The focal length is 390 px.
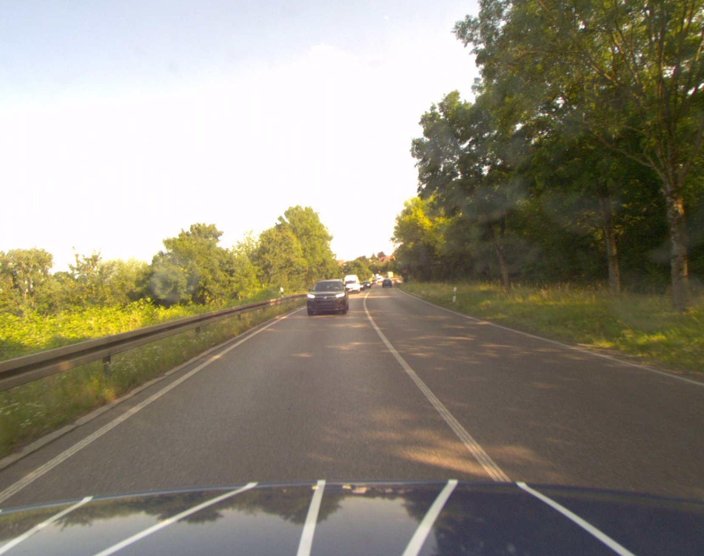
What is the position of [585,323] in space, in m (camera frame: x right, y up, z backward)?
(6.99, -1.39, -12.40)

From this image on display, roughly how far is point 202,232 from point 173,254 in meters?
3.96

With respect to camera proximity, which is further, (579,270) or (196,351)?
(579,270)

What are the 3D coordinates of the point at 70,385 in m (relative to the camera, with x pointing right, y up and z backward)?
(-4.13, -1.56, -5.31)

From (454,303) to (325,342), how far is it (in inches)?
522

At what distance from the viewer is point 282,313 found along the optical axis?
19116mm

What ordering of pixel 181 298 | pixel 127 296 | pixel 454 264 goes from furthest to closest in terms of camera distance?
pixel 454 264
pixel 127 296
pixel 181 298

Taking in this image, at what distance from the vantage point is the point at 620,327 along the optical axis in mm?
10201

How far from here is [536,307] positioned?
53.1 feet

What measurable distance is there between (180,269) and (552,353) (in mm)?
26180

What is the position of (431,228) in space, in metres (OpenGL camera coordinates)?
(11.14, 7.00, -57.30)

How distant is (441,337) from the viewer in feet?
36.5

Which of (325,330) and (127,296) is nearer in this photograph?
(325,330)

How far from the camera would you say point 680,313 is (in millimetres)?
13191

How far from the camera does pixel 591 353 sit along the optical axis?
356 inches

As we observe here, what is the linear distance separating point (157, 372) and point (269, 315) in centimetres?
1057

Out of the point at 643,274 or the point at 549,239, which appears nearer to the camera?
the point at 643,274

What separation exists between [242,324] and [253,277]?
31.4 m

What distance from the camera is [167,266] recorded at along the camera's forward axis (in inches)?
1129

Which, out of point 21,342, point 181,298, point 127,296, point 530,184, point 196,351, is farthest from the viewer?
point 127,296

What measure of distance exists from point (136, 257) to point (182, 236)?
244 inches

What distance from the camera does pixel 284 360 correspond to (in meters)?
8.16

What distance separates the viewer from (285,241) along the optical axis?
2122 inches
